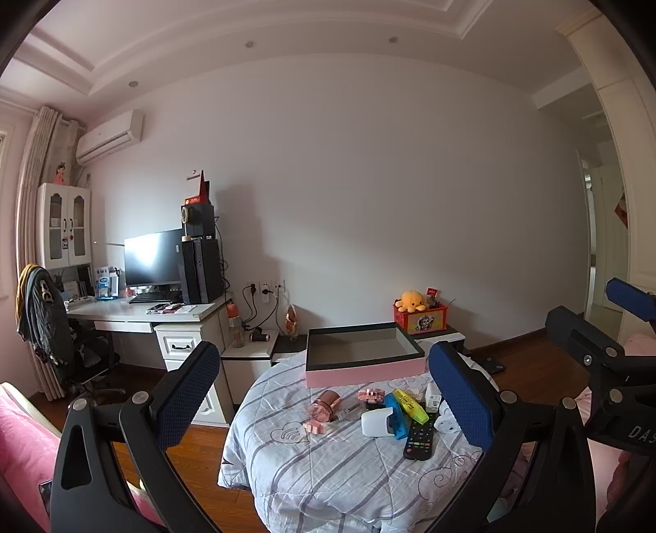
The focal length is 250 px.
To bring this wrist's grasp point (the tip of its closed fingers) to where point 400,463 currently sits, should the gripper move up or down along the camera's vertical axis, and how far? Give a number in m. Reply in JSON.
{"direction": "down", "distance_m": 0.250}

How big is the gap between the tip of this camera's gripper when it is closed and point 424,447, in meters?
0.327

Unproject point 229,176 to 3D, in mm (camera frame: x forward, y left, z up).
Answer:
(1575, 634, 641)

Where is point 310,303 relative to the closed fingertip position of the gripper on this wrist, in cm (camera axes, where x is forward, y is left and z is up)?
(154.1, 7.8, -18.8)

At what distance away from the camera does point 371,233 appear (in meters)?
1.641

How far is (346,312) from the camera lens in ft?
5.526

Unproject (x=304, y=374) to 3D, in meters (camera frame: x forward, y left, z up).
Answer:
(0.590, 0.044, -0.261)

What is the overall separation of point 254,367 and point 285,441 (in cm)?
103.8

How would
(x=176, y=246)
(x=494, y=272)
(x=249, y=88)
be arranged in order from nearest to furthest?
(x=176, y=246)
(x=249, y=88)
(x=494, y=272)

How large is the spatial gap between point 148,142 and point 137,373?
198.1 cm

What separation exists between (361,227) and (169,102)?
1.912 m

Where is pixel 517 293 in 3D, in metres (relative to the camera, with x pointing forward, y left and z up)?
(1.721, -1.716, -0.208)

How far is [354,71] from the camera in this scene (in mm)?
1516

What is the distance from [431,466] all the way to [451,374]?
317 millimetres

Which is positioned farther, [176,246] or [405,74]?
[405,74]

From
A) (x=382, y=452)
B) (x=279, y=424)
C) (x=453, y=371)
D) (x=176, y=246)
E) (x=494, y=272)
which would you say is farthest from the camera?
(x=494, y=272)

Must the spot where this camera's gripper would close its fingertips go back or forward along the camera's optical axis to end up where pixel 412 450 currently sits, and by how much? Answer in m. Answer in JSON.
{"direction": "forward", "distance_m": 0.162}

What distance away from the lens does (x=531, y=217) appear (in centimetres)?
166.2

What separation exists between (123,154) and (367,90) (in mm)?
2095

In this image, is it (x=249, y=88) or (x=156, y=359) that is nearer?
(x=249, y=88)

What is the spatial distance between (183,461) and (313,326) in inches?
47.67

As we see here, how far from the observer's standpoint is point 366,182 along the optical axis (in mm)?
1610

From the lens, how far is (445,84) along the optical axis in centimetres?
153.2

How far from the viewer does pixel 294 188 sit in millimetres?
1598

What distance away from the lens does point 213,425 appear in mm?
1194

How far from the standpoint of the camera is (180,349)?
111.9 cm

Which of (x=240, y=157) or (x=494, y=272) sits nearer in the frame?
(x=240, y=157)
